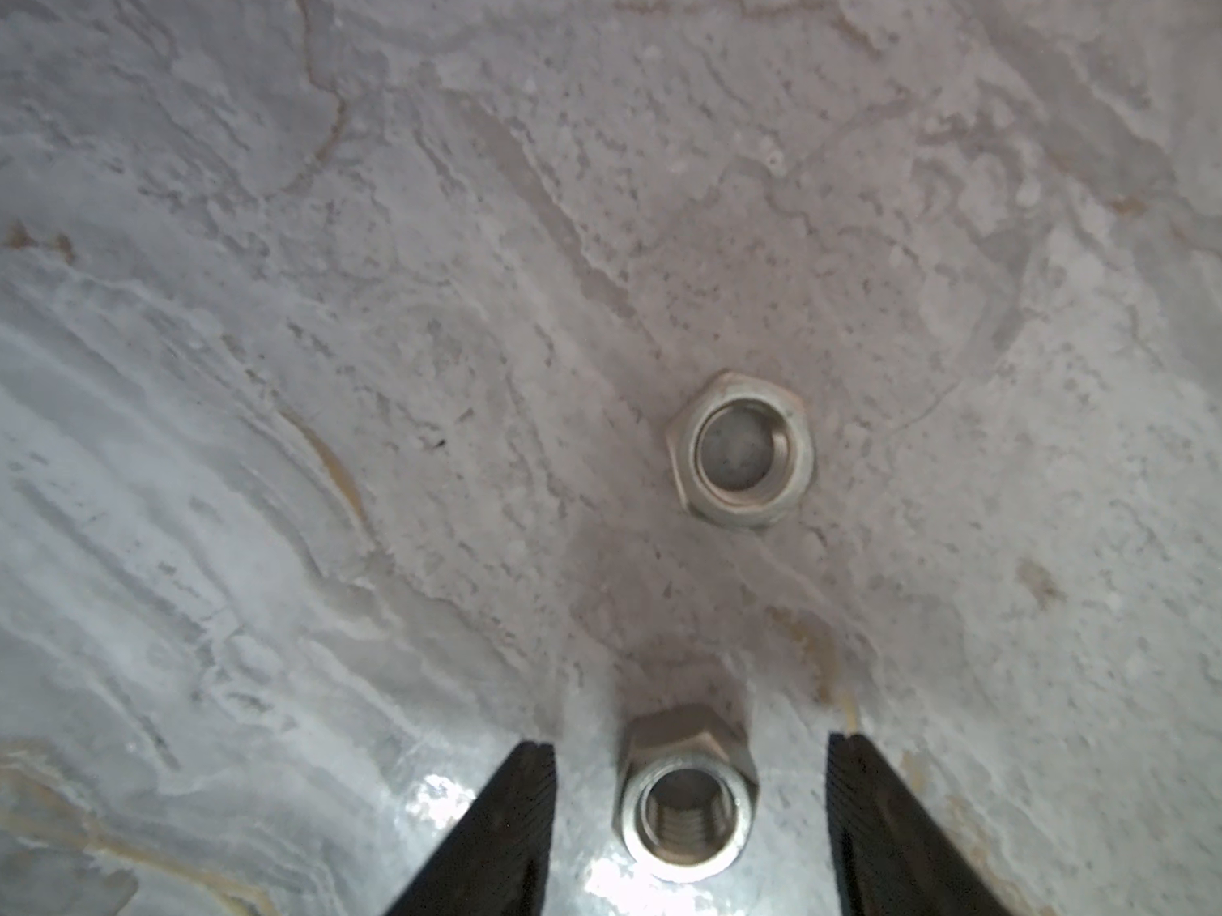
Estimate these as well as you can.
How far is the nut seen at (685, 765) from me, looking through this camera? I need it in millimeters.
Somewhere near 93 mm.

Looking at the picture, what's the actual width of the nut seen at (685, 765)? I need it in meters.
0.024 m wide.

